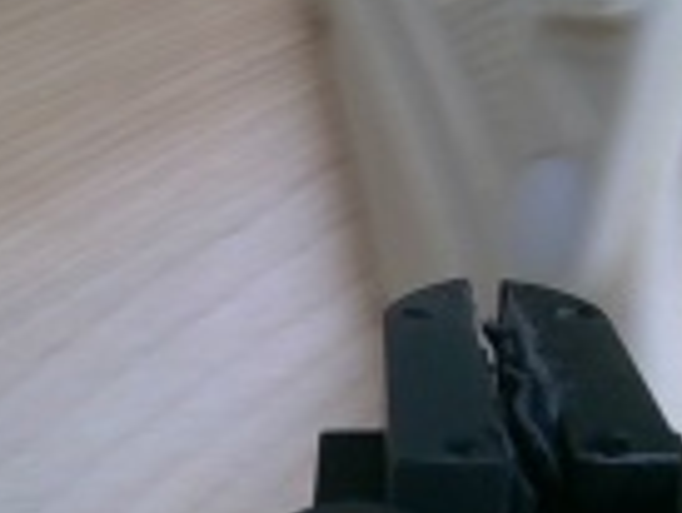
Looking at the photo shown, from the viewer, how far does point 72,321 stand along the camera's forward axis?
168mm

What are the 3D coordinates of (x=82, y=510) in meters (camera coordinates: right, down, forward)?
(-0.037, 0.037, 0.155)

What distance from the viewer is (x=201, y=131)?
0.616ft

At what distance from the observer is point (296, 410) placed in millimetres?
169

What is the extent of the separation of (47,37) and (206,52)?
27 millimetres

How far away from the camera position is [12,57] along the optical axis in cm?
18.6

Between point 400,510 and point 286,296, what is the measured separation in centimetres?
9.9

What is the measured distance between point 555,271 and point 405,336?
0.160 feet

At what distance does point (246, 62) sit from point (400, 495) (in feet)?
0.424

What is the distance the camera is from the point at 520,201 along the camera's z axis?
0.154 metres

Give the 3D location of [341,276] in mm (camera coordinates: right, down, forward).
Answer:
(0, 4, 182)

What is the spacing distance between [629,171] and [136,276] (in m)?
0.078

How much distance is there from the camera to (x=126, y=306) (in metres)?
0.171

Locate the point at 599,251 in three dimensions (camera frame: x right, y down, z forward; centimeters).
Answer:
(3.4, -0.1, 14.1)

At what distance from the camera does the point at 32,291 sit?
168 millimetres

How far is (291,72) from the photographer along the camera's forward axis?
7.77 inches

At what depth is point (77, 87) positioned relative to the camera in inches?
7.33
